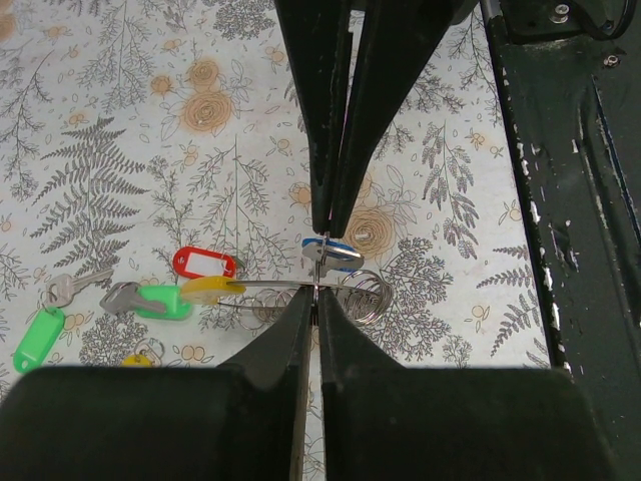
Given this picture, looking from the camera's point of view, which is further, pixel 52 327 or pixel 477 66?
pixel 477 66

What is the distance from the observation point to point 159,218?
0.974ft

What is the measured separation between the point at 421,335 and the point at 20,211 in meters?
0.33

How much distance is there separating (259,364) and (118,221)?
0.27 meters

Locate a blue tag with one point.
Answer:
[312, 241]

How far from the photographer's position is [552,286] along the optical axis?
24.6cm

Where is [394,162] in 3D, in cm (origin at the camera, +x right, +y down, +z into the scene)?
(5.3, -6.1, 28.8)

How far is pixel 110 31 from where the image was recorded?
37.0 cm

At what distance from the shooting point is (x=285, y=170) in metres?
0.30

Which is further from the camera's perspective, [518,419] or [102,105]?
[102,105]

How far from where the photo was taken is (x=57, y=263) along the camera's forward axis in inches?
11.65

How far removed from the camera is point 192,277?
27.5cm

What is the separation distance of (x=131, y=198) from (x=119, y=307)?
0.09 m

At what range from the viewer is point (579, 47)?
0.29 m

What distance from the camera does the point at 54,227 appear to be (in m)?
0.31

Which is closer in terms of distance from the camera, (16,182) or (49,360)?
(49,360)

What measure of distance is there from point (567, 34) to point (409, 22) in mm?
297

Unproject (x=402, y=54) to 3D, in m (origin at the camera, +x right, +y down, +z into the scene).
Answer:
(0.018, -0.043, 0.088)
